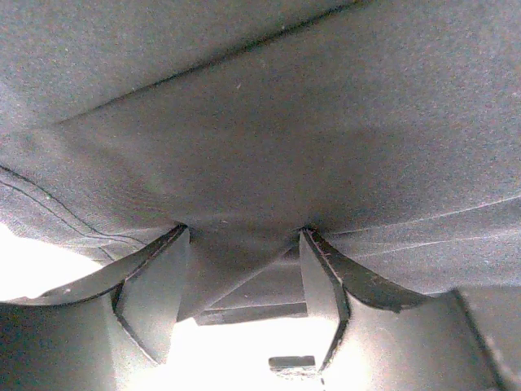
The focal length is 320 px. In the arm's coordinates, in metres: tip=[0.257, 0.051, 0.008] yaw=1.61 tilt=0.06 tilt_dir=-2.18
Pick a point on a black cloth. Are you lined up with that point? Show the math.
Black cloth: at (285, 122)
Where the gripper would land: (242, 234)
Offset right in the image ≈ 0.016 m
Offset up in the image ≈ 0.065 m
Image right, in the arm's axes = (cos(yaw), sin(yaw)) = (cos(1.61), sin(1.61)) = (-0.039, 0.999)
Image up, in the arm's axes = (-sin(yaw), cos(yaw)) = (-0.999, -0.039)
Move = offset right · image right + offset up · image up = 0.016 · (-0.039, 0.999) + 0.065 · (-0.999, -0.039) = (-0.066, 0.013) m
New position = tip + move = (0.257, 0.051) + (-0.066, 0.013) = (0.191, 0.064) m
Distance to move = √((-0.066)² + 0.013²) = 0.067 m
Lined up (within 0.02 m)? 0.067 ≥ 0.02, so no
